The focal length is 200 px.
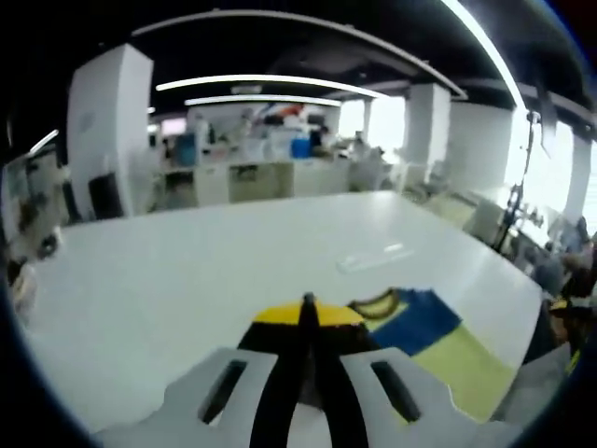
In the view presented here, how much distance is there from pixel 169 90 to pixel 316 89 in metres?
4.493

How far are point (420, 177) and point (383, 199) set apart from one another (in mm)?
3268

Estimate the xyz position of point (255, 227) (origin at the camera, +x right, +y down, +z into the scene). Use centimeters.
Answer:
(-19.5, 3.7, 74.8)

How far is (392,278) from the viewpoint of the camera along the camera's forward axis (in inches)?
20.16

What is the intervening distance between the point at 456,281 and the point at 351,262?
1.194 feet

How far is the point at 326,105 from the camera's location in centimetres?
568.9

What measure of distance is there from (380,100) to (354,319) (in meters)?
6.177

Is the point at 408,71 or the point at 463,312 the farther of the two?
the point at 408,71

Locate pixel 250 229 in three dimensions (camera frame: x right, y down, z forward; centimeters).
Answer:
(-21.0, 4.3, 73.5)

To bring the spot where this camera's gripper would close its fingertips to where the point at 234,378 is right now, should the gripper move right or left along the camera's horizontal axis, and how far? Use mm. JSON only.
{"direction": "left", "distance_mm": 21}

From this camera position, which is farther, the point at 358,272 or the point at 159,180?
the point at 159,180

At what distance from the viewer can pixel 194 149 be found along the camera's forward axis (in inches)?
71.60

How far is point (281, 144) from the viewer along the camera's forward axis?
90.76 inches

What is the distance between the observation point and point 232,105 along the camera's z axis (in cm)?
511.0

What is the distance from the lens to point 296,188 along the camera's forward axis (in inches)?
95.64

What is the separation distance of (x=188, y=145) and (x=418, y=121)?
174.71 inches

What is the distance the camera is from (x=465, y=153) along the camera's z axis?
340.0 centimetres

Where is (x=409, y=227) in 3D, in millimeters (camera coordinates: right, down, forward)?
(462, 43, 806)

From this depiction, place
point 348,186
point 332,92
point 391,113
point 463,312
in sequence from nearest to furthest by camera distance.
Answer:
point 463,312, point 348,186, point 391,113, point 332,92

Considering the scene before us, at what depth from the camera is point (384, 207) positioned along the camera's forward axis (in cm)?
100.1

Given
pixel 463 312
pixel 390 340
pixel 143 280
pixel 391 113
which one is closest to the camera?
pixel 390 340

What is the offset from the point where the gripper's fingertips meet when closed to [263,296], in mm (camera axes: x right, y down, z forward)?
(-99, 138, 319)

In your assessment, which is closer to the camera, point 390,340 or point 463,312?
point 390,340

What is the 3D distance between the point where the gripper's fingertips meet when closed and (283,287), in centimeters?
37.8

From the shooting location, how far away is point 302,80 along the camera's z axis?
4.310 meters

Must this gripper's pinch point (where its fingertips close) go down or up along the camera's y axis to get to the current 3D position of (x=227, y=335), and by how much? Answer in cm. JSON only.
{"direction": "down", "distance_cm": 18.8}

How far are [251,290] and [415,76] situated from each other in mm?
4902
